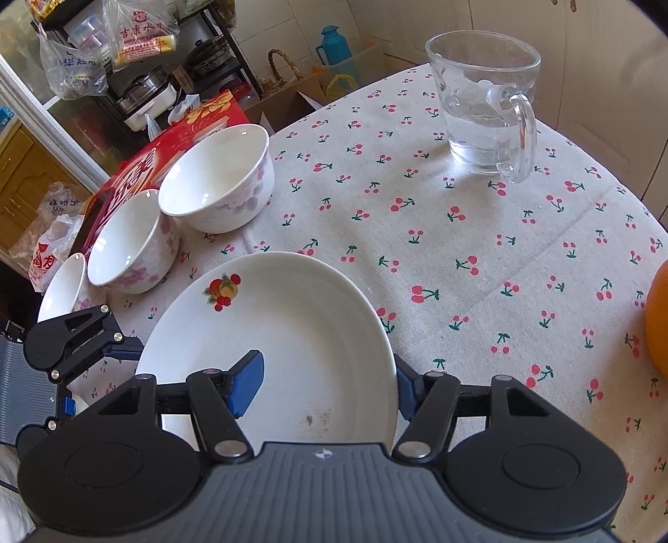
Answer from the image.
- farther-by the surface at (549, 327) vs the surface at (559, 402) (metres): 0.02
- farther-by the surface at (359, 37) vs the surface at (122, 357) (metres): 1.14
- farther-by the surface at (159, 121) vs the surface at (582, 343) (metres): 0.87
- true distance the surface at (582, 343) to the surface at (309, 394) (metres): 0.16
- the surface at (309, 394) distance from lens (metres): 0.15
